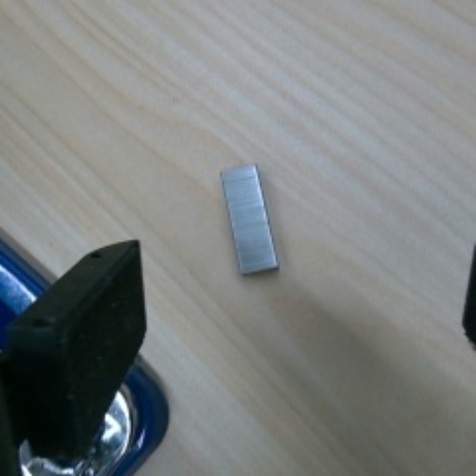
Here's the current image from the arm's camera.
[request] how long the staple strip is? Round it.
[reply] 0.04 meters
